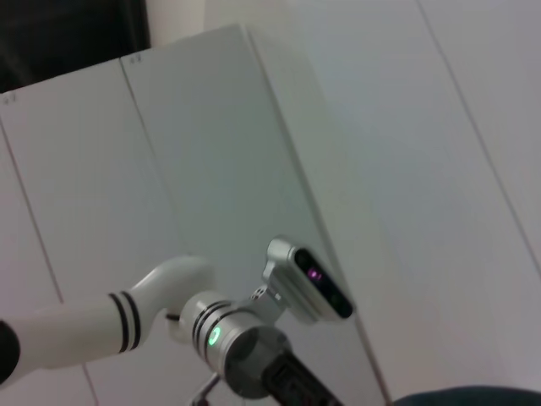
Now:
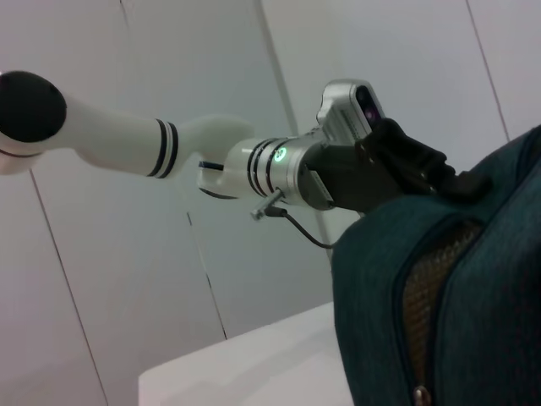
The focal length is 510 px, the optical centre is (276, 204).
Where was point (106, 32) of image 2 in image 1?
[129, 154]
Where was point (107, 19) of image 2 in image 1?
[131, 142]
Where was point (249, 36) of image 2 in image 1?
[270, 145]
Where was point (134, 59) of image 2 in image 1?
[158, 177]
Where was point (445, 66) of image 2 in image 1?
[467, 203]
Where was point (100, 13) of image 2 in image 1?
[123, 137]
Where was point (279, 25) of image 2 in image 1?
[298, 136]
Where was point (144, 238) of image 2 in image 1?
[173, 357]
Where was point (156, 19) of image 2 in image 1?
[178, 136]
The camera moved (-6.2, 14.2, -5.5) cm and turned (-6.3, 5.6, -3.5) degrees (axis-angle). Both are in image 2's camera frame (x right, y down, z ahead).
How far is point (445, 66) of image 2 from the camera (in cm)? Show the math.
Match in image 1: (467, 203)
Lens distortion: small
With the camera's turn undone = (467, 203) rotated by (6.3, -5.6, 3.5) degrees = (414, 157)
Shift in y = 157 - 66 = 91 px
Pixels from centre = 157 - 204 = -47 px
Depth = (focal length * move down - pixels from centre * move ahead) / shift = (510 * 14.2 - (-47) * (-5.5)) / 91 = (7242 - 258.5) / 91 = 6983.5 / 91 = 76.7 cm
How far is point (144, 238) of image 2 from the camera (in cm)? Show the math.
Match in image 1: (173, 357)
Lens distortion: small
With the camera's turn undone = (173, 357) rotated by (6.3, -5.6, 3.5) degrees = (116, 293)
Shift in y = 293 - 238 = 55 px
Pixels from centre = 293 - 204 = 89 px
Depth = (focal length * move down - pixels from centre * move ahead) / shift = (510 * 14.2 - 89 * (-5.5)) / 55 = (7242 - (-489.5)) / 55 = 7731.5 / 55 = 140.6 cm
